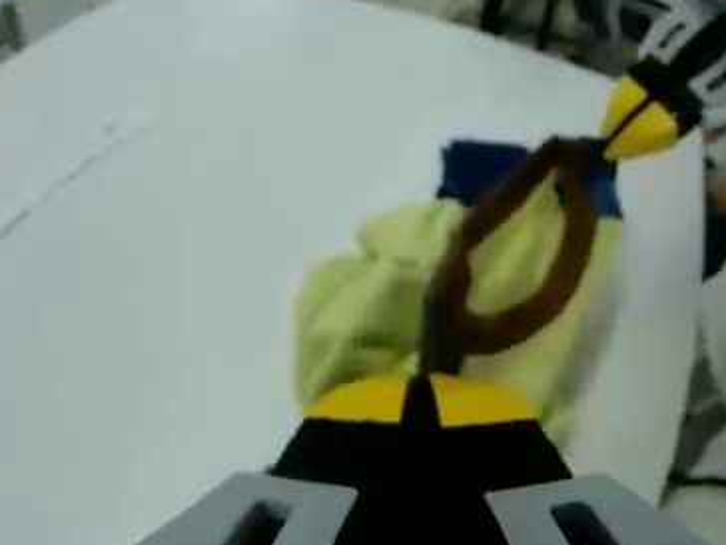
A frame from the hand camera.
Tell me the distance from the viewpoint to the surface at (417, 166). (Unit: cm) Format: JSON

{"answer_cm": 36.5}

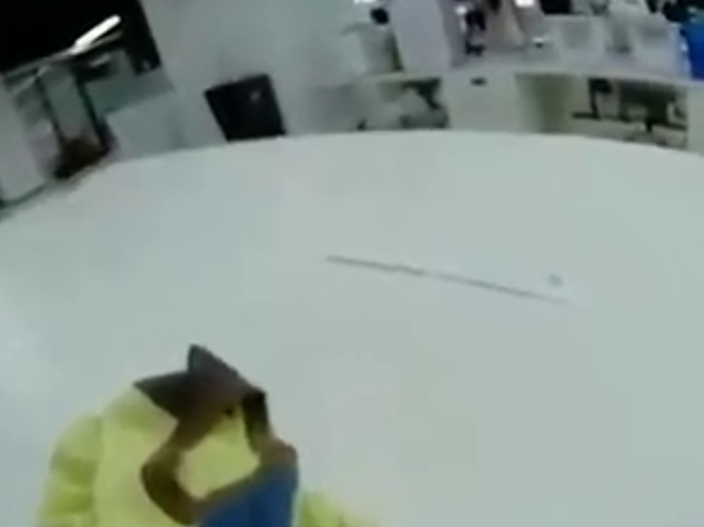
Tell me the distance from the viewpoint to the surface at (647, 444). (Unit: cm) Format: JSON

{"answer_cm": 26.9}

